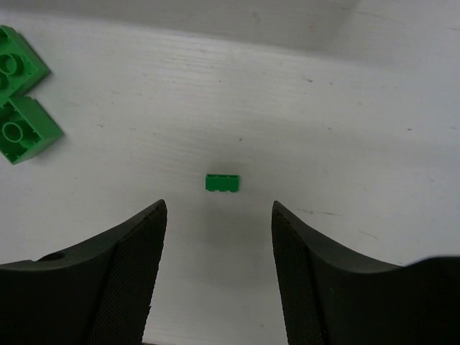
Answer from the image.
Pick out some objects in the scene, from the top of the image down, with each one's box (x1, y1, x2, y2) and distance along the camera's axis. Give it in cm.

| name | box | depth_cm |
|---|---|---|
| green toy brick | [0, 26, 50, 105] | 18.0 |
| green toy brick | [0, 97, 63, 164] | 18.3 |
| small green block | [206, 174, 240, 193] | 20.1 |

